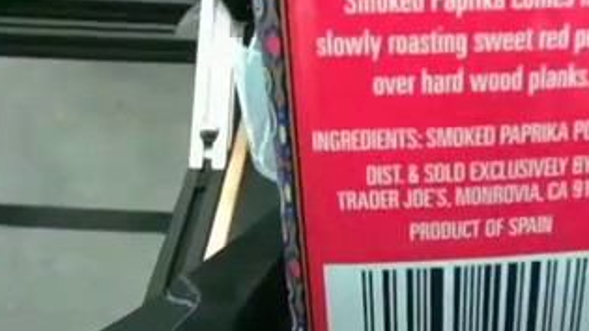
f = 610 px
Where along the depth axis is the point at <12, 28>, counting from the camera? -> 43.5 centimetres
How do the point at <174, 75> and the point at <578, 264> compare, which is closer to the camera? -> the point at <578, 264>
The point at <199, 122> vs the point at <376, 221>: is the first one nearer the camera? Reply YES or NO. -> NO
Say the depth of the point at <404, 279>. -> 6.5 centimetres
